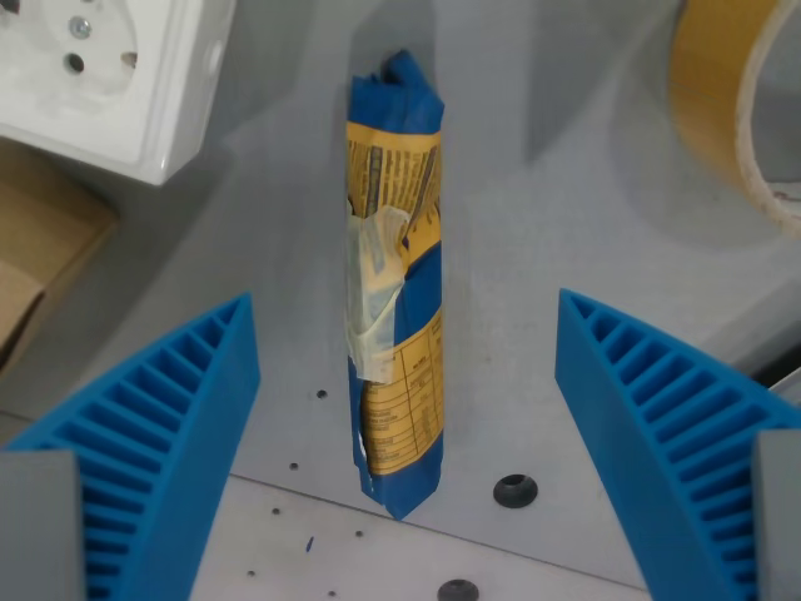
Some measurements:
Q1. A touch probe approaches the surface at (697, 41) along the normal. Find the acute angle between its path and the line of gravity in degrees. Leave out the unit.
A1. 87

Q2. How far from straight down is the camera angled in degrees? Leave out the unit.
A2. 26

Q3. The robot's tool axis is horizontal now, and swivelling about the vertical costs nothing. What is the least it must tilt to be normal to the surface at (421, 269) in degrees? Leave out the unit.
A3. 30

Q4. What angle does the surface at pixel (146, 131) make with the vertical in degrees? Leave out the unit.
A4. 80

